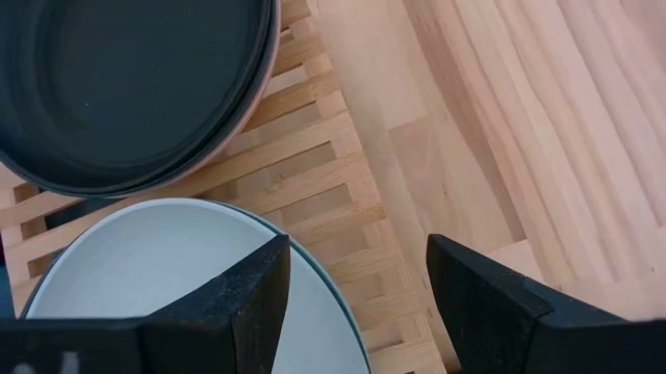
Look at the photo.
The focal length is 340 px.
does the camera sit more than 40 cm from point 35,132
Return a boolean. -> false
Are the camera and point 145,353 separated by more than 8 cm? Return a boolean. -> false
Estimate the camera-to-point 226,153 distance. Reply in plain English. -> Around 20.6 cm.
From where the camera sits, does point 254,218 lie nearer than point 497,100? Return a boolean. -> true
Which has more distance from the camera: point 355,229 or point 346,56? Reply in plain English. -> That's point 346,56.
